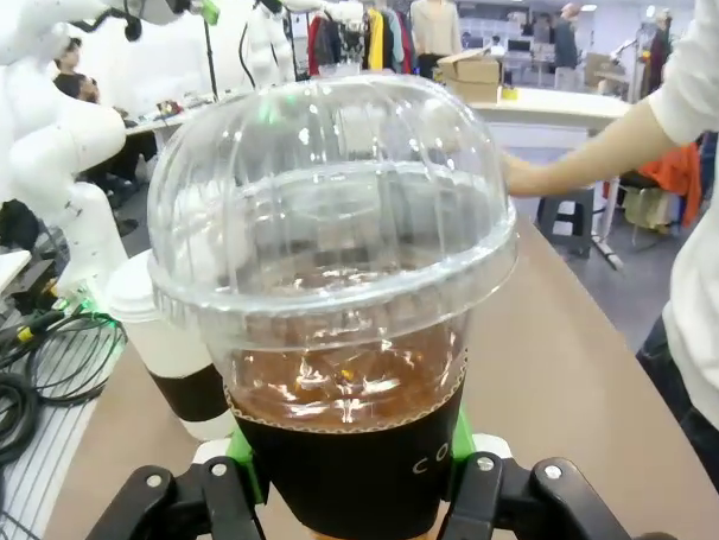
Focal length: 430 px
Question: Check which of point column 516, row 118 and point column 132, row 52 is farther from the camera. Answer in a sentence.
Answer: Point column 132, row 52 is the more distant one.

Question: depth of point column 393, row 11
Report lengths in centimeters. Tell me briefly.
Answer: Maybe 355 cm.

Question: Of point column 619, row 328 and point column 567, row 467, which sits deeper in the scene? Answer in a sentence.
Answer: My answer is point column 619, row 328.

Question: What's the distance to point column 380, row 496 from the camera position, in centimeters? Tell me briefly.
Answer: Approximately 10 cm.

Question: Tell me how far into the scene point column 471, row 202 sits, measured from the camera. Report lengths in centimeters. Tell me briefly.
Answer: 9 cm from the camera.

